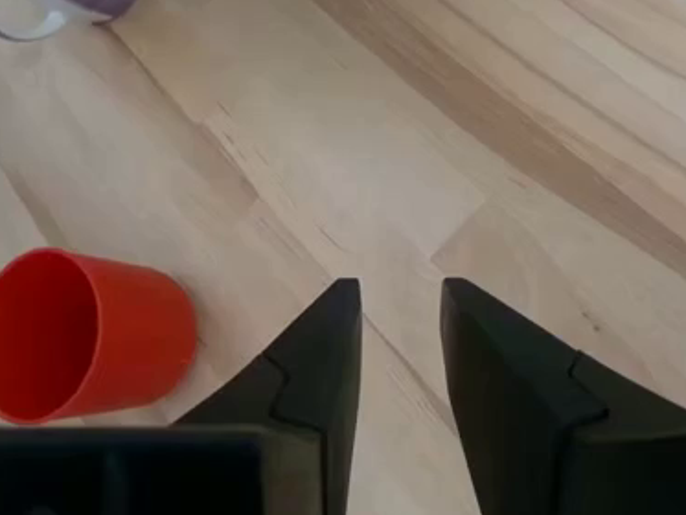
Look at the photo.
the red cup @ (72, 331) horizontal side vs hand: left
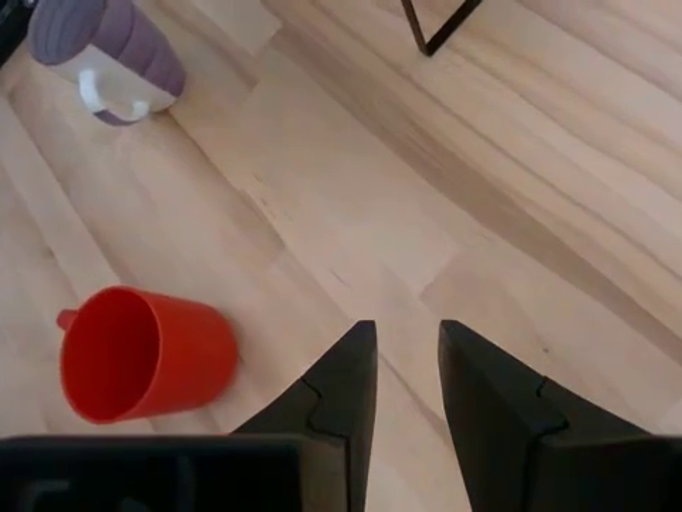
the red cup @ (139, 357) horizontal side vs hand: left
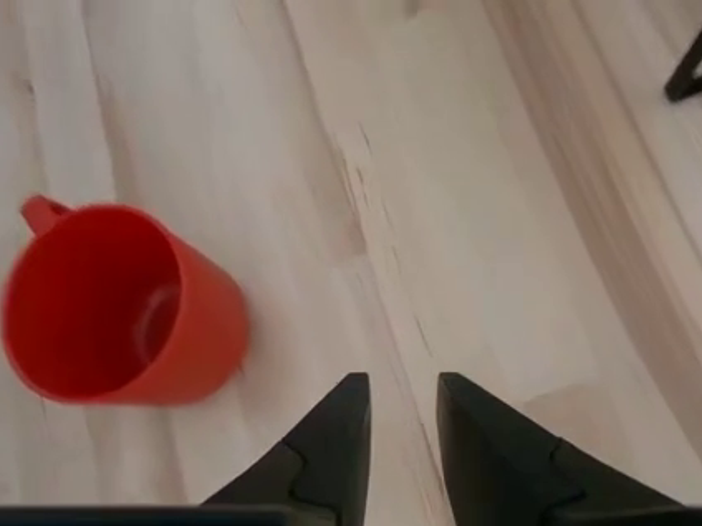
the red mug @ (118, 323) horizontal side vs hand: left
